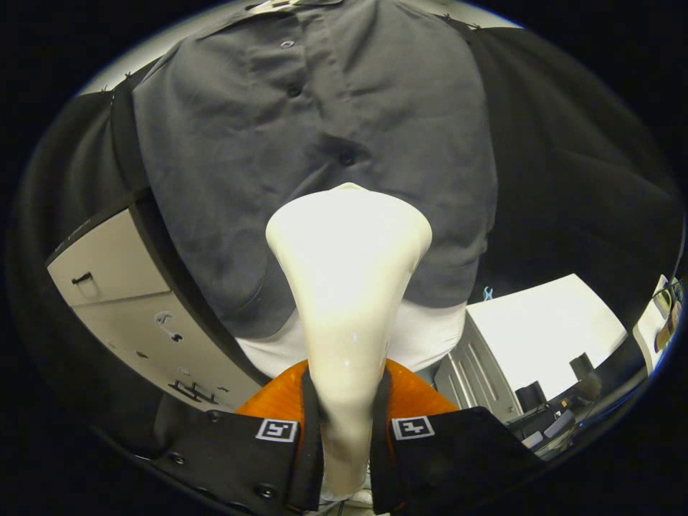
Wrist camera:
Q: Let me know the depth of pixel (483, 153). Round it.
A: 0.20 meters, roughly.
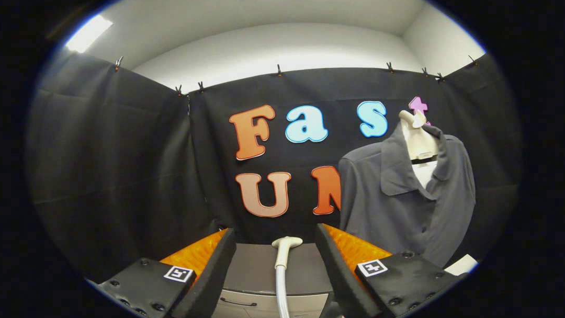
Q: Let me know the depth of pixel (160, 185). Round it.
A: 0.76 meters, roughly.
